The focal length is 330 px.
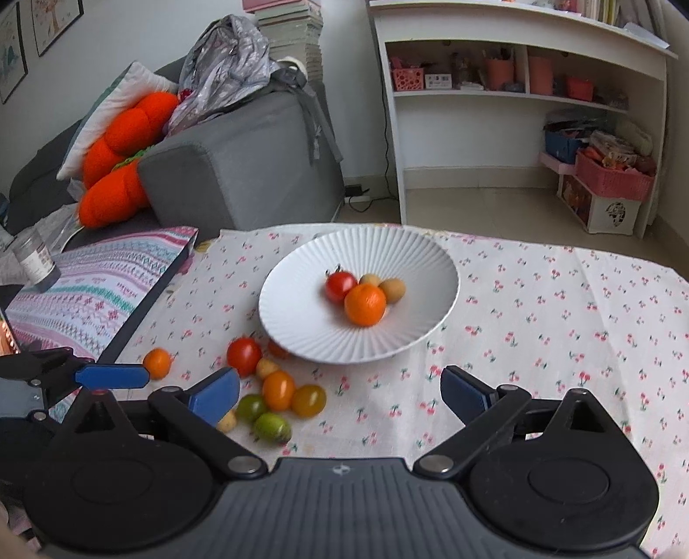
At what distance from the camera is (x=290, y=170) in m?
0.774

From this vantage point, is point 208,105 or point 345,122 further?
point 345,122

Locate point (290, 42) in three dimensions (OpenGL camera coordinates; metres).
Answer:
(-0.165, 0.749, -0.813)

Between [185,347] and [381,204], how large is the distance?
105.6 cm

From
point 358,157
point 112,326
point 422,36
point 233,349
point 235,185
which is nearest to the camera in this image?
point 233,349

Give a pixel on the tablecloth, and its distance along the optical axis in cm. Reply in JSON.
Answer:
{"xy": [538, 329], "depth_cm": 29.9}

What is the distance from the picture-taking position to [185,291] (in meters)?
0.464

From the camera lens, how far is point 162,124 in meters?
0.719

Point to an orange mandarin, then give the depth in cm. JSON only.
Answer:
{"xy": [365, 304], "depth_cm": 32.1}

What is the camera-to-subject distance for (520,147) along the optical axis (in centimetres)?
116.7

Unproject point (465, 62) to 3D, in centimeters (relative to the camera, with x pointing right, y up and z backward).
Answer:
(43.8, 79.6, -93.0)

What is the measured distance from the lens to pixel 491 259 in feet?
1.286

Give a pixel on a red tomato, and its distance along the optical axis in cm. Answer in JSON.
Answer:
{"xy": [341, 286], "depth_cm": 35.7}

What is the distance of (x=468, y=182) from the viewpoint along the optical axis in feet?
4.288

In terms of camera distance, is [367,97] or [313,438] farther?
[367,97]

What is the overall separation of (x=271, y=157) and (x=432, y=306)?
528mm

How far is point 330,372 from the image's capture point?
30.8 cm

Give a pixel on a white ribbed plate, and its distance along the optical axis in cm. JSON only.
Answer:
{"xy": [299, 329], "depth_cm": 32.1}

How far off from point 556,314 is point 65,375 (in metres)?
0.448

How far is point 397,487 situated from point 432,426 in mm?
226

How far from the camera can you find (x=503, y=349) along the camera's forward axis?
0.291 meters
